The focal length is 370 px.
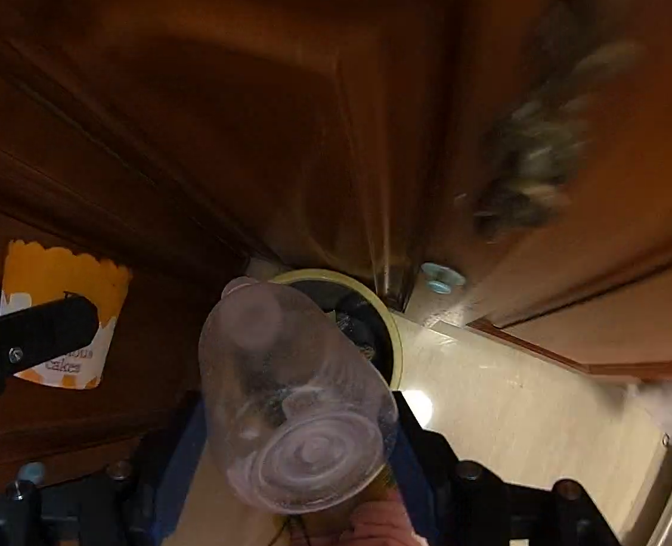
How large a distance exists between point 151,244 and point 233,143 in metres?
0.275

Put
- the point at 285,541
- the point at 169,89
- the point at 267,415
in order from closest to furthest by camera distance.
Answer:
the point at 267,415, the point at 169,89, the point at 285,541

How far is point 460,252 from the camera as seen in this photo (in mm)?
234

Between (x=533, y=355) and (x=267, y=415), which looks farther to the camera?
(x=533, y=355)

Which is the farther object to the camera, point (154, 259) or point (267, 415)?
point (154, 259)

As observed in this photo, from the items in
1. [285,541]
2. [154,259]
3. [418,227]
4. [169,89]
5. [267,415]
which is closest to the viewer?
[267,415]

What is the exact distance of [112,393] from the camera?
0.414 meters

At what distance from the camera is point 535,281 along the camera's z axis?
0.875 ft

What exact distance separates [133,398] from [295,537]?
0.400 metres

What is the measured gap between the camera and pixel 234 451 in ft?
0.270

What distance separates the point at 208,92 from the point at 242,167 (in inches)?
3.83

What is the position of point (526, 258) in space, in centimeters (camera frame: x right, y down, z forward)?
(13.0, -1.2, 22.5)

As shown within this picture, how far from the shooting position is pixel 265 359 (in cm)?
9.7

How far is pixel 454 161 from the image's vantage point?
142 mm

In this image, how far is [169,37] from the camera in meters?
0.119

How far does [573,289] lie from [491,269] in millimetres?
94

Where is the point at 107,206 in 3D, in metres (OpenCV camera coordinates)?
(-0.241, -0.076, 0.332)

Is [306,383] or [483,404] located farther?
[483,404]

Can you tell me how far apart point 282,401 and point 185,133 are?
0.210m

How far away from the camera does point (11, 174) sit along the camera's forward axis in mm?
202

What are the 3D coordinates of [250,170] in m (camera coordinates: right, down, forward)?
(-0.062, -0.077, 0.259)

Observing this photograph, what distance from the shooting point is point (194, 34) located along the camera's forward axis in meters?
0.115
